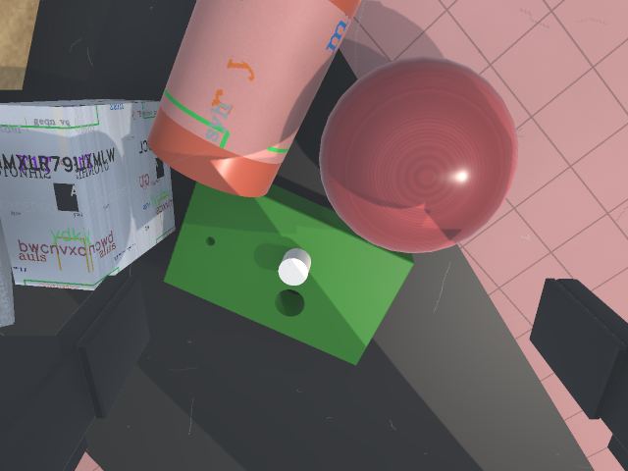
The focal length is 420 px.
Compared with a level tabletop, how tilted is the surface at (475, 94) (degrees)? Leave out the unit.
50
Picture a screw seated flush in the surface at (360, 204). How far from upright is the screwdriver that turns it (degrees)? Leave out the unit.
38
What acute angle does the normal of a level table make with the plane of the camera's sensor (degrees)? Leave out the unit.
70
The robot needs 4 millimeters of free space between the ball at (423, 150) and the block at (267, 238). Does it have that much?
yes
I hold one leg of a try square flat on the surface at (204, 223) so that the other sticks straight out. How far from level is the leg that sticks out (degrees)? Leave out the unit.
90
